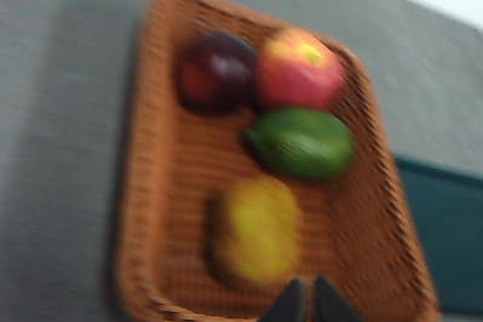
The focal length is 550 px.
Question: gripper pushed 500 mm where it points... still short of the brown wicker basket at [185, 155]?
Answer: no

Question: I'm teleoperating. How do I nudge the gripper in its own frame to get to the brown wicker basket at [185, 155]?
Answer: left: 90 mm, down: 63 mm, forward: 268 mm

